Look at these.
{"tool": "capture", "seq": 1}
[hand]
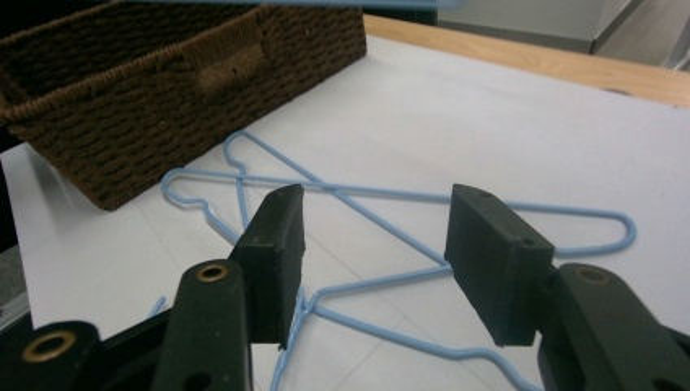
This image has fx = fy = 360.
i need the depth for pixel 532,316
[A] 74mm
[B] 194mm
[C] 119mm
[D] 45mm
[A]
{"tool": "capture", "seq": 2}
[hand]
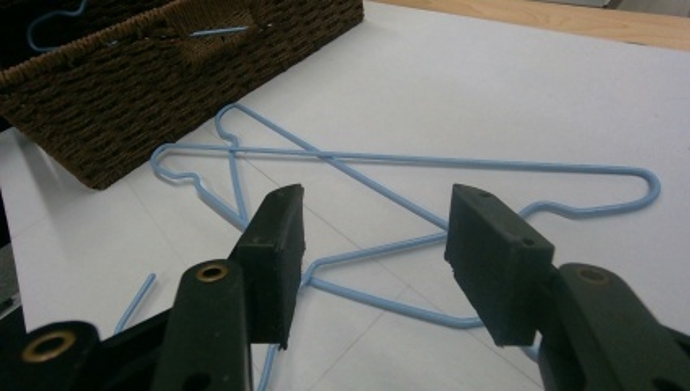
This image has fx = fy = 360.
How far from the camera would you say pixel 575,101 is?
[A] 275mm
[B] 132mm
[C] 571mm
[A]
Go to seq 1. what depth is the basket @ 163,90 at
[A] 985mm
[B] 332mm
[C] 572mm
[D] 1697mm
[B]
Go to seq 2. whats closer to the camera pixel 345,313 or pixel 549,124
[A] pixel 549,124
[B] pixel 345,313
[B]
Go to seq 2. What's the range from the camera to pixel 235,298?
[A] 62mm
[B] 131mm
[A]
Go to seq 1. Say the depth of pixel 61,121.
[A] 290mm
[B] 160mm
[A]
